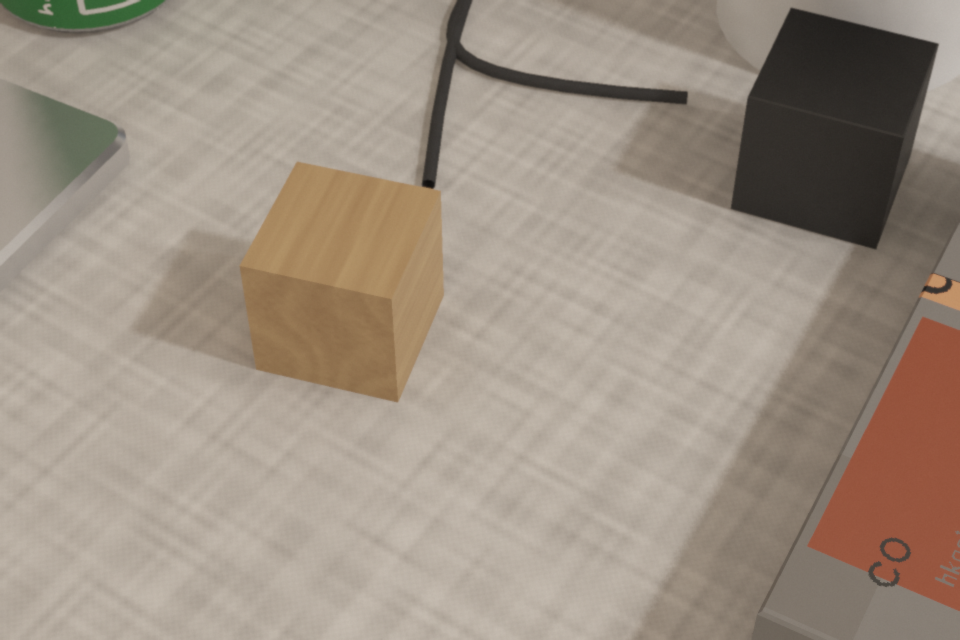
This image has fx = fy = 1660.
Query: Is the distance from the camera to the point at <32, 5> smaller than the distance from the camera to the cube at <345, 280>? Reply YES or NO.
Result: NO
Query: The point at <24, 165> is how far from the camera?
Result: 19.1 in
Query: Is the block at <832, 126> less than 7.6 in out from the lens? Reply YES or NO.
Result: NO
